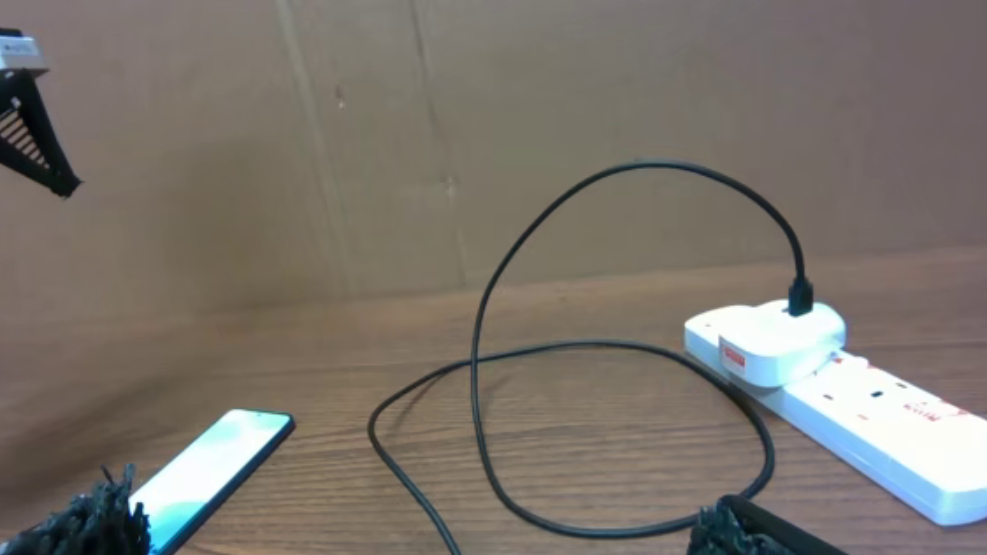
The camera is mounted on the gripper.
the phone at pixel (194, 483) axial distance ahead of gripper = 0.25 m
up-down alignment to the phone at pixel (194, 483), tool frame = 0.22 m down
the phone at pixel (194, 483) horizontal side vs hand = left
